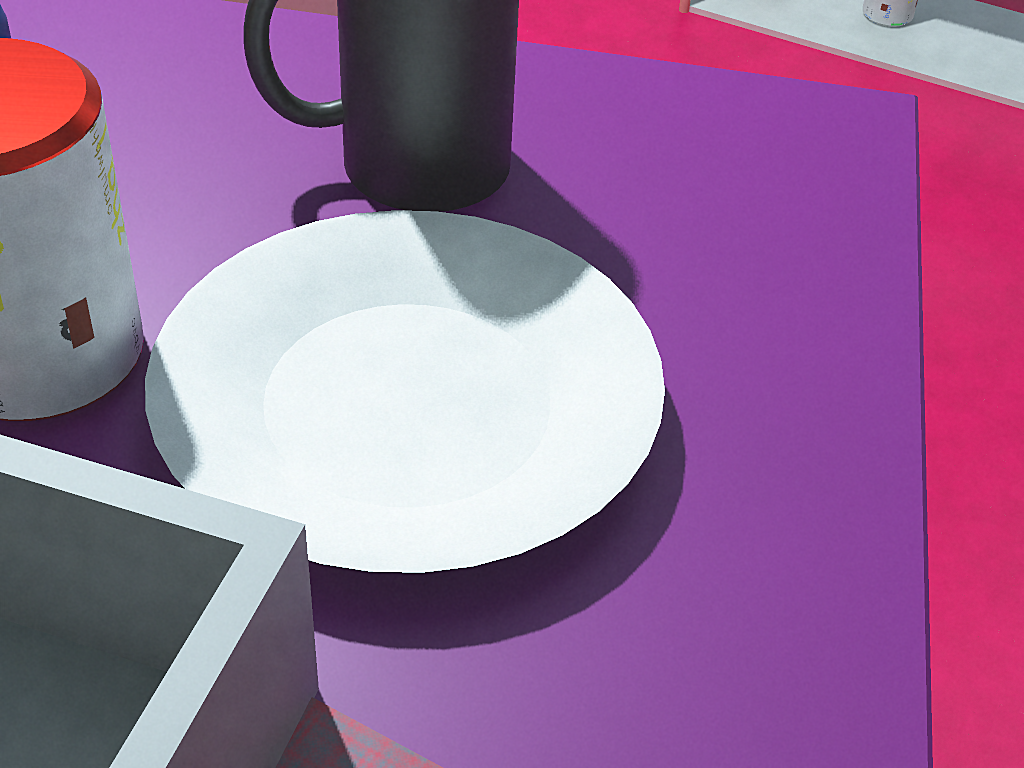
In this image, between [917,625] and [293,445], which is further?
[293,445]

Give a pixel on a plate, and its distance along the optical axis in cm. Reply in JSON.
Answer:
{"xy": [407, 388], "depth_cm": 52.5}

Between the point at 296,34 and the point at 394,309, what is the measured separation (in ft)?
0.67

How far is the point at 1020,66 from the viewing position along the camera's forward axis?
2237mm

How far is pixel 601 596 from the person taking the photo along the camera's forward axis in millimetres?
469

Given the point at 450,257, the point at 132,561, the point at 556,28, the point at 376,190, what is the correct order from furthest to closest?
1. the point at 556,28
2. the point at 376,190
3. the point at 450,257
4. the point at 132,561

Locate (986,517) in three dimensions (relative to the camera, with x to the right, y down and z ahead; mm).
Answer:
(510, 144, 1602)

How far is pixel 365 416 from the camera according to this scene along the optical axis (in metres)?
0.52

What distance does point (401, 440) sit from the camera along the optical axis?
50.7 centimetres

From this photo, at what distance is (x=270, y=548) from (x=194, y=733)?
5.3 centimetres

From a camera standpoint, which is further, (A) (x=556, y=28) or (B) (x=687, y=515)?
(A) (x=556, y=28)

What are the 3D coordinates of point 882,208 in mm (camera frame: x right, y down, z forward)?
(154, -73, 619)

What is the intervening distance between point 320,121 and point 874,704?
31.6cm

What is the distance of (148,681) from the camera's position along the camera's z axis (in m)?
0.43

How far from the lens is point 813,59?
2244 mm

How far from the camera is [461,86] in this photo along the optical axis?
22.27 inches

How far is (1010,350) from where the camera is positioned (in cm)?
179.6

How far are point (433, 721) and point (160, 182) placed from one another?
0.28 meters
